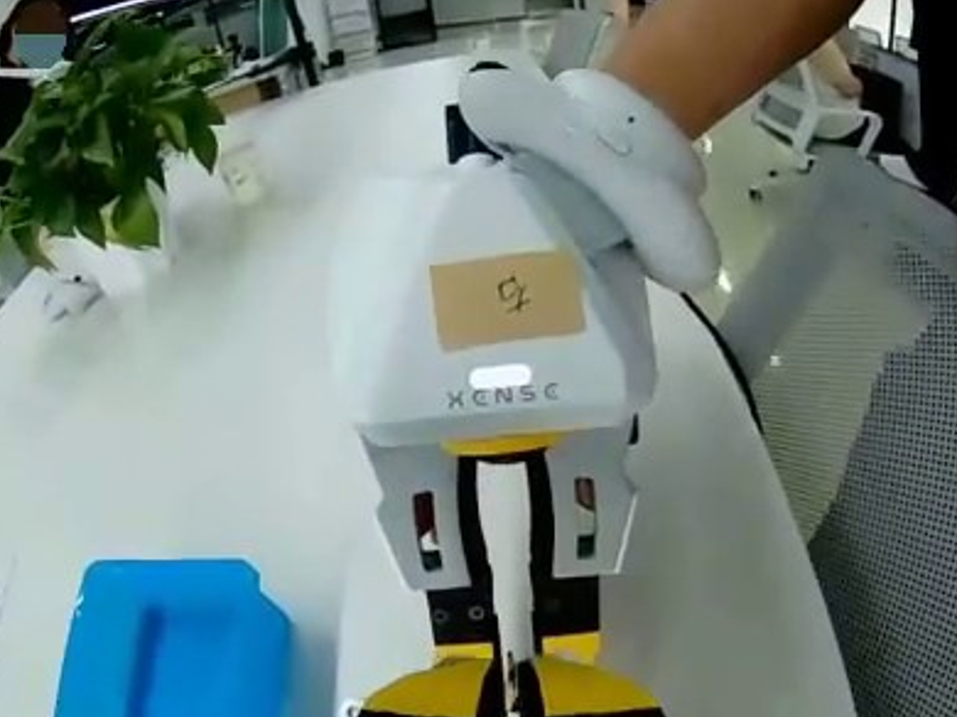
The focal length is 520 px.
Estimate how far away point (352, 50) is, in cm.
480.1
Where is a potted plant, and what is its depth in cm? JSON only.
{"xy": [128, 104], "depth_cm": 34.9}
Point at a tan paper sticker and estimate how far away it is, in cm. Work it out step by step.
Pixel: (509, 298)
Opposite edges: (434, 309), (580, 289)
Span in the image = √((580 - 434)² + (309 - 289)²) = 147 px
Physical span ≈ 2.5 cm
Depth = focal length · physical span / span in the image = 520 · 2.5 / 147 = 8.8 cm
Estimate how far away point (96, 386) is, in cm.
40.3
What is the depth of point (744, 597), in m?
0.224
